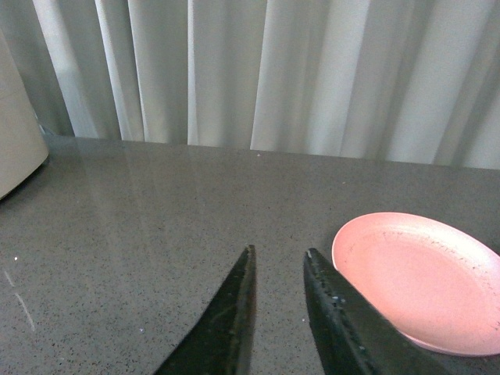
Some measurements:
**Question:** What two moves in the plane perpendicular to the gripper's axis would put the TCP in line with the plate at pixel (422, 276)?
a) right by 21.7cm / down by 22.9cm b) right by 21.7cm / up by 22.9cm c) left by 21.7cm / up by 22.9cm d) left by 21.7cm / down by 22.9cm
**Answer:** a)

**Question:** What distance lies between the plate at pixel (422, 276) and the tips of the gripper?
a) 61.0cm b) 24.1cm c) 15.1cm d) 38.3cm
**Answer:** d)

